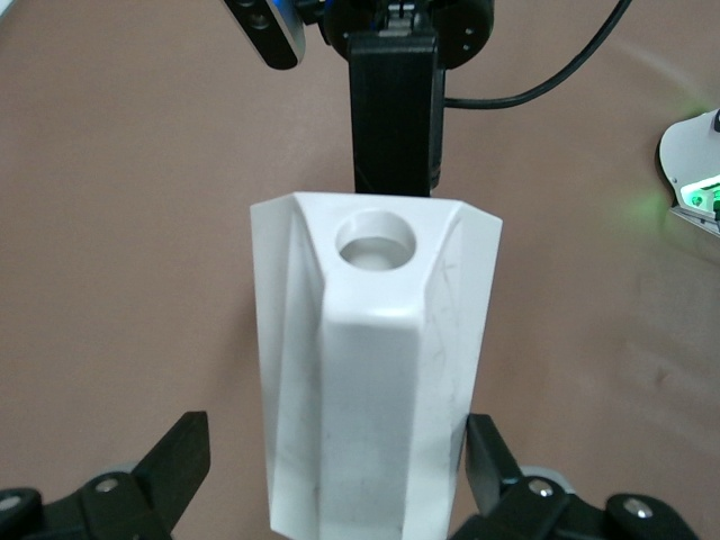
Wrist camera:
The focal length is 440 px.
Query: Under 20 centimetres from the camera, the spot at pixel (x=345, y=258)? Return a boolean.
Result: True
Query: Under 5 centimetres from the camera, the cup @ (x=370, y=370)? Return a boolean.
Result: False
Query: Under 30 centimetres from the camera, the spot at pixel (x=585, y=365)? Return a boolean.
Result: False
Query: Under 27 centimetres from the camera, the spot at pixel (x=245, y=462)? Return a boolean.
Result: False
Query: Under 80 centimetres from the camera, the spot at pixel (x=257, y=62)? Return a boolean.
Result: True
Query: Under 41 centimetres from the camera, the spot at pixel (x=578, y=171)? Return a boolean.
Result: False
